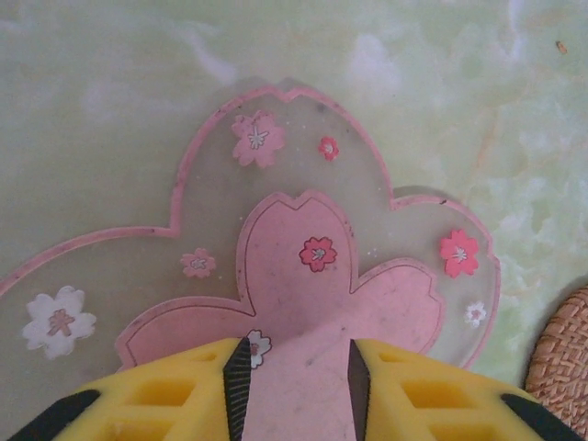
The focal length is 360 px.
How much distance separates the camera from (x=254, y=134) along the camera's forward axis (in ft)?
0.320

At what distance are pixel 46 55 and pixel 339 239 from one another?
8.5cm

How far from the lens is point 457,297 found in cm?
12.8

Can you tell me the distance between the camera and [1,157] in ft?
0.248

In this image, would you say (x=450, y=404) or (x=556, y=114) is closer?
(x=450, y=404)

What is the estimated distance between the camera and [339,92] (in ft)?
0.353

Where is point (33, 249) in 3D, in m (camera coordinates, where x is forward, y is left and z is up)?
(0.078, 0.057, -0.006)

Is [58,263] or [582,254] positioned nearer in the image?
[58,263]

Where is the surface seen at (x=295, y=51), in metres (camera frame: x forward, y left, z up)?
(0.102, 0.000, 0.048)

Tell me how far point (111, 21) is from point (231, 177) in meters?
0.045

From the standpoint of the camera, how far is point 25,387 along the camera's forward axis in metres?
0.078

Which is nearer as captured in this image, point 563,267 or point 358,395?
point 358,395

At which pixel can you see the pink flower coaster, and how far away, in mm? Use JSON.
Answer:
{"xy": [312, 266], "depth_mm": 105}

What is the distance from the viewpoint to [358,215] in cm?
11.1

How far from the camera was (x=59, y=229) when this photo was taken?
0.262 feet

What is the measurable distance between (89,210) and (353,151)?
73 millimetres

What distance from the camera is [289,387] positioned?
0.337 feet

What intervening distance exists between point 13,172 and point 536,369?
7.20 inches
